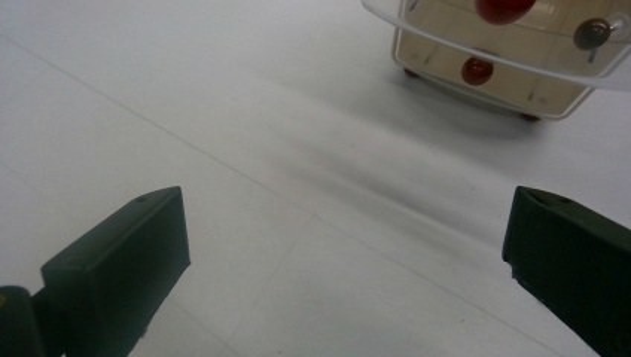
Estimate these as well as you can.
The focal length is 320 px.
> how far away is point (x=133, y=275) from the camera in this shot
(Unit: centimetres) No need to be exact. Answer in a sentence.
Its depth is about 7 cm.
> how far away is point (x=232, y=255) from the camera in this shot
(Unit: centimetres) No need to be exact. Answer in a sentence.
Its depth is about 21 cm.
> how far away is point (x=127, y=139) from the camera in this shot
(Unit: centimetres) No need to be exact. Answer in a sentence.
Its depth is about 26 cm.
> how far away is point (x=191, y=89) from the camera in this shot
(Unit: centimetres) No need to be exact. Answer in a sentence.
Its depth is about 28 cm.
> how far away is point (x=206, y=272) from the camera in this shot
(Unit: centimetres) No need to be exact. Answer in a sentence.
Its depth is about 20 cm.
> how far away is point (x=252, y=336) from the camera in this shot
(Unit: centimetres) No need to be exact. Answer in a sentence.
Its depth is about 18 cm.
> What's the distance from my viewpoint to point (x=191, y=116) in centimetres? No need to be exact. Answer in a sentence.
It's about 27 cm away.
